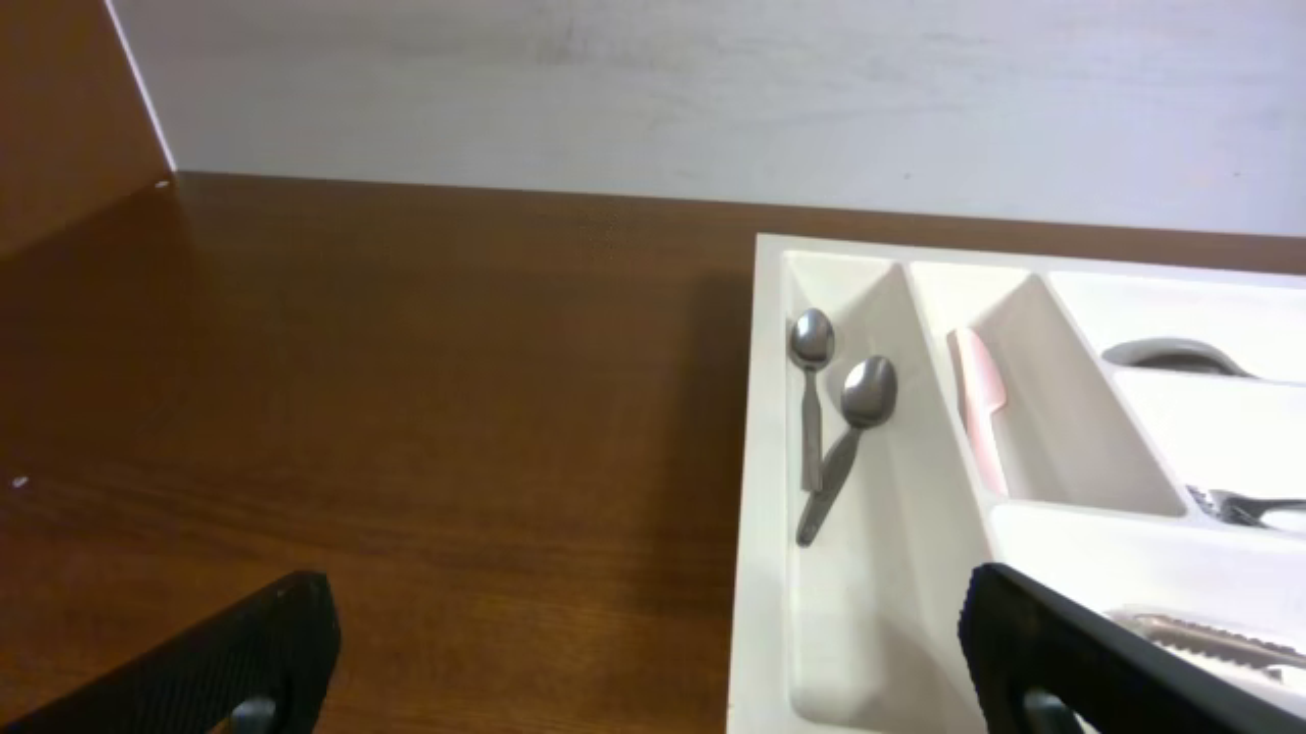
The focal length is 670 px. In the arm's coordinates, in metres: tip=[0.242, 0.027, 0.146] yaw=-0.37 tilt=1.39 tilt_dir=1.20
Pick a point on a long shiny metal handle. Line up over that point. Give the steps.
Long shiny metal handle: pixel (809, 376)
Going straight down, the gripper lands: below the picture
Gap right in the picture ≈ 0.094 m
Gap up in the picture ≈ 0.260 m
Picture right, in the arm's axes = (cos(yaw), sin(yaw)) = (cos(-0.37), sin(-0.37)) = (0.932, -0.362)
Picture up, in the arm's axes = (-sin(yaw), cos(yaw)) = (0.362, 0.932)
Move = gap right · picture right + gap up · picture up = 0.094 · (0.932, -0.362) + 0.260 · (0.362, 0.932) = (0.182, 0.208) m
New position = tip + move = (0.242, 0.027) + (0.182, 0.208) = (0.424, 0.235) m
Distance to move = √(0.182² + 0.208²) = 0.276 m
Lined up to begin with (within 0.02 m)? 0.276 ≥ 0.02, so no
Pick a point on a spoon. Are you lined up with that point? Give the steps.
Spoon: pixel (813, 329)
Going straight down, the gripper lands: below the picture
Gap right in the picture ≈ 0.100 m
Gap up in the picture ≈ 0.287 m
Picture right, in the arm's axes = (cos(yaw), sin(yaw)) = (cos(-0.37), sin(-0.37)) = (0.932, -0.362)
Picture up, in the arm's axes = (-sin(yaw), cos(yaw)) = (0.362, 0.932)
Move = gap right · picture right + gap up · picture up = 0.100 · (0.932, -0.362) + 0.287 · (0.362, 0.932) = (0.197, 0.231) m
New position = tip + move = (0.242, 0.027) + (0.197, 0.231) = (0.439, 0.258) m
Distance to move = √(0.197² + 0.231²) = 0.304 m
Lined up (within 0.02 m)? 0.304 ≥ 0.02, so no
